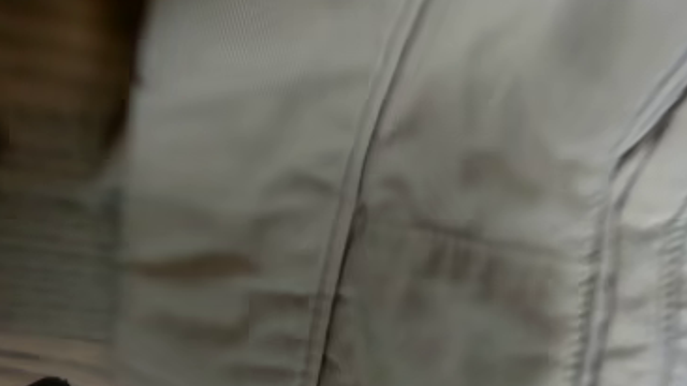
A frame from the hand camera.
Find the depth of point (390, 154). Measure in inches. Its depth is about 4.1 inches.
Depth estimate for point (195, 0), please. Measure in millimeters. Maybe 86 millimeters.
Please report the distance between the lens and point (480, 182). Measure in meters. Point (480, 182) sits about 0.109 meters away.
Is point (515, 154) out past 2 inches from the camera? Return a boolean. true
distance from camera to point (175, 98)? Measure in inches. 3.7 inches.
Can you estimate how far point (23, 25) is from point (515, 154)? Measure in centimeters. Straight line: 9.6 centimeters.
